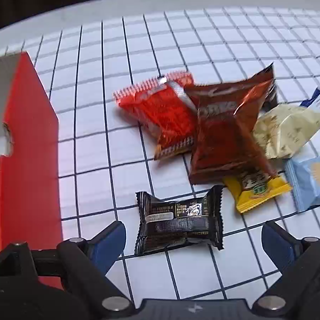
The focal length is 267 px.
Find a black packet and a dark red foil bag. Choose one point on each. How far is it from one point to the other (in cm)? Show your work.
Black packet: at (178, 219), depth ≈ 21.1 cm
Dark red foil bag: at (224, 128), depth ≈ 21.5 cm
Gap in the image plane ≈ 8.2 cm
Depth gap = 21.5 - 21.1 = 0.4 cm
Distance = √(gap in the image plane² + depth gap²) = √(8.2² + 0.4²) = 8.2 cm
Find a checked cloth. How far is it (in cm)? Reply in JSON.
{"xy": [232, 39], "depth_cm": 39.8}
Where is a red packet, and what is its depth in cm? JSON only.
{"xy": [157, 110], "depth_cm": 26.0}
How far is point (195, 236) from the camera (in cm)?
20.8
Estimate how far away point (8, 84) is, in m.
0.217
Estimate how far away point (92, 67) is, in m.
0.342
